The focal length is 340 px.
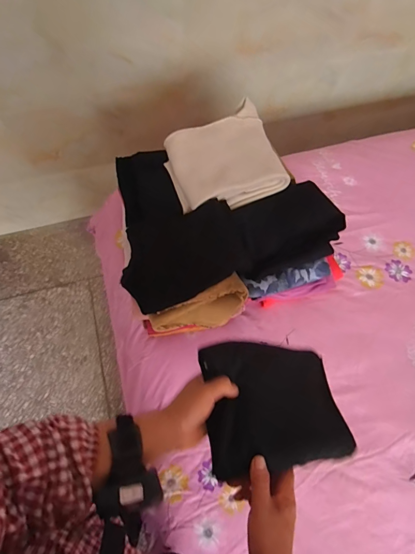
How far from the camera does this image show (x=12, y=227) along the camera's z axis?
1426 mm

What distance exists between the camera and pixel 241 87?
1125 mm

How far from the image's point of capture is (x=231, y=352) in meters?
0.47

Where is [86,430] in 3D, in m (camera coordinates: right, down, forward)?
(-0.135, 0.172, 0.377)

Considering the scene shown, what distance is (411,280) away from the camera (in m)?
0.89

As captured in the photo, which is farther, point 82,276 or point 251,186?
point 82,276

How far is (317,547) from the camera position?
2.180 feet

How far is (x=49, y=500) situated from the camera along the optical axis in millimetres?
327

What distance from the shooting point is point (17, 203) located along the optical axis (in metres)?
1.32

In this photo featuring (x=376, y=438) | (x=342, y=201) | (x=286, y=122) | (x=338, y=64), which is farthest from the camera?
(x=286, y=122)

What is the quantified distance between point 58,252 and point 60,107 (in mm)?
595

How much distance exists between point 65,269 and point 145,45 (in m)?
0.88

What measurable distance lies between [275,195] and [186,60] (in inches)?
21.87

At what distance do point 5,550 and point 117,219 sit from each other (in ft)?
2.43

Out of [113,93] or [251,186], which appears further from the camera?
[113,93]

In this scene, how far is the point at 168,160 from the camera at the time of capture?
0.75 meters

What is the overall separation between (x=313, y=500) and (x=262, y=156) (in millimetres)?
742

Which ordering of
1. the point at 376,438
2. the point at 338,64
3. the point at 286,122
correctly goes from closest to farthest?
the point at 376,438
the point at 338,64
the point at 286,122

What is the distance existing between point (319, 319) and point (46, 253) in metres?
1.15

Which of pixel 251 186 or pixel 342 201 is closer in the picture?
pixel 251 186

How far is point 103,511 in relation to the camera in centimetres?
35.4

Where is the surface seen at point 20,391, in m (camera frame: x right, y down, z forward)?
(-0.675, 0.414, 1.217)

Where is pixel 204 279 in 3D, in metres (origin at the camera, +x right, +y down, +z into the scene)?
(-0.007, 0.006, 0.734)
